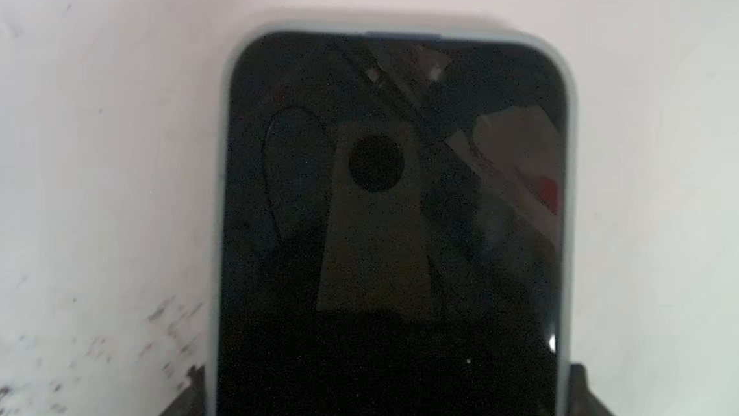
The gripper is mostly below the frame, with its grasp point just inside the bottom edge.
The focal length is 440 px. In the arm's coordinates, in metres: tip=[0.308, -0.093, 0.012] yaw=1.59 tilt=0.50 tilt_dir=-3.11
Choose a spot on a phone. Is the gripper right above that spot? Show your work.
Phone: pixel (386, 378)
Going straight down, the gripper lands at: (382, 406)
Error right in the picture: about 0.000 m
Error up in the picture: about 0.007 m
Picture right, in the arm's axes = (cos(yaw), sin(yaw)) = (cos(1.59), sin(1.59)) = (-0.019, 1.000)
Picture up, in the arm's axes = (-sin(yaw), cos(yaw)) = (-1.000, -0.019)
Move = error right * picture right + error up * picture up = 0.000 * (-0.019, 1.000) + 0.007 * (-1.000, -0.019) = (-0.007, 0.000) m
New position = tip + move = (0.308, -0.093) + (-0.007, 0.000) = (0.301, -0.093) m
Length of the move = sqrt((-0.007)^2 + 0.000^2) = 0.007 m
Lined up (within 0.02 m)? 0.007 < 0.02, so yes
